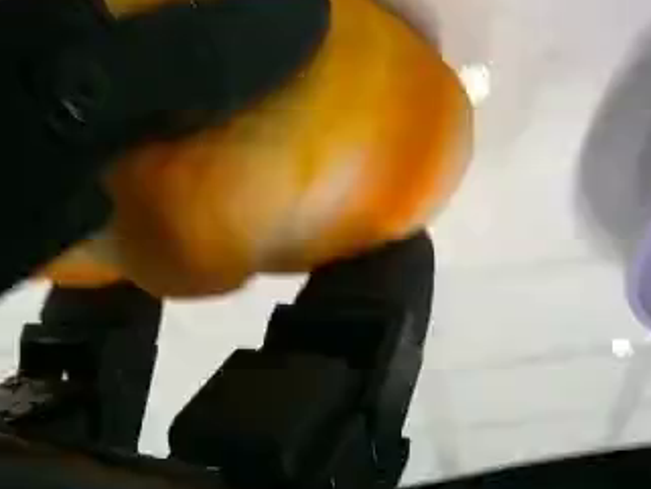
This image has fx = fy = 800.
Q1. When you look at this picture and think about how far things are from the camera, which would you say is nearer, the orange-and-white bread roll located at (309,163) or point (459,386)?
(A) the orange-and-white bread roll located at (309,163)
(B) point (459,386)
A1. (A) the orange-and-white bread roll located at (309,163)

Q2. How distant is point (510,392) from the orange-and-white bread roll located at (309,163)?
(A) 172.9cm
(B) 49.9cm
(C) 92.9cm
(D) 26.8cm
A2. (D) 26.8cm

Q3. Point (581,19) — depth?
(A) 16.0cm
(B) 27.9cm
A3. (A) 16.0cm

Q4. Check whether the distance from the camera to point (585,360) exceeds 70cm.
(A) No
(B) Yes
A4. (A) No

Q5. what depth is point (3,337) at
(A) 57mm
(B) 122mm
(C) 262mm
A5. (C) 262mm

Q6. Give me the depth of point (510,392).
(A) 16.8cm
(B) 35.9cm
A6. (B) 35.9cm

